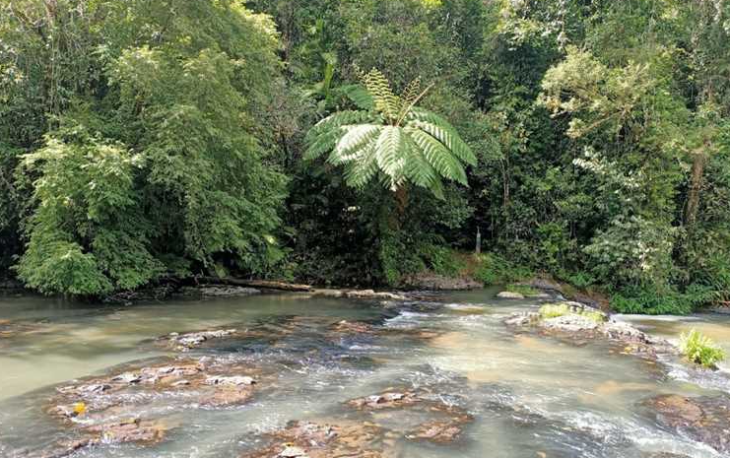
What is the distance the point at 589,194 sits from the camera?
46.2 ft

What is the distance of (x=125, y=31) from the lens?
10963mm

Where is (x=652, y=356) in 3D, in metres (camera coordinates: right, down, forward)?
(3.45, 1.53, 7.31)

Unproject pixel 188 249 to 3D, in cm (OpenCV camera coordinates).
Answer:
(-305, 36, 1064)

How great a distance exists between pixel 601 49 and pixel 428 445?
1228 centimetres

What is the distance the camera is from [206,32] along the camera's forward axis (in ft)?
36.2

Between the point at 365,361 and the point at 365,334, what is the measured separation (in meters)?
1.47

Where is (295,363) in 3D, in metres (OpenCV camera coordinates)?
(-0.76, 1.46, 6.64)

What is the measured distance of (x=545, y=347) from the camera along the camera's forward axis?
25.3 feet

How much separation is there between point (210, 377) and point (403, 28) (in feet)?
37.9

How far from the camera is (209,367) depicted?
632cm

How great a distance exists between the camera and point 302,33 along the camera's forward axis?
1764 cm

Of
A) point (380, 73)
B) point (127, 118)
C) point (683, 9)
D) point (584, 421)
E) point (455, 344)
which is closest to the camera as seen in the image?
point (584, 421)

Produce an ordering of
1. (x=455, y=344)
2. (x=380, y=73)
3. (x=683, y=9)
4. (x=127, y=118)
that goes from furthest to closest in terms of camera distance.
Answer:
(x=683, y=9), (x=380, y=73), (x=127, y=118), (x=455, y=344)

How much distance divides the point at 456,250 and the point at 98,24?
9.34 m

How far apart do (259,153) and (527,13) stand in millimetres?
8243

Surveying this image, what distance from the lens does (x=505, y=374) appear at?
6.40m

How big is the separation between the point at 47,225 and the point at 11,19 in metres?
3.83

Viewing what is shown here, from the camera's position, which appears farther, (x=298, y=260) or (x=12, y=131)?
(x=298, y=260)

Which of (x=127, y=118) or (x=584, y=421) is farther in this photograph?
(x=127, y=118)

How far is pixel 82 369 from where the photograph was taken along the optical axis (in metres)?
6.26

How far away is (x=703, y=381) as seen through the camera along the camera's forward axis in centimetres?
637
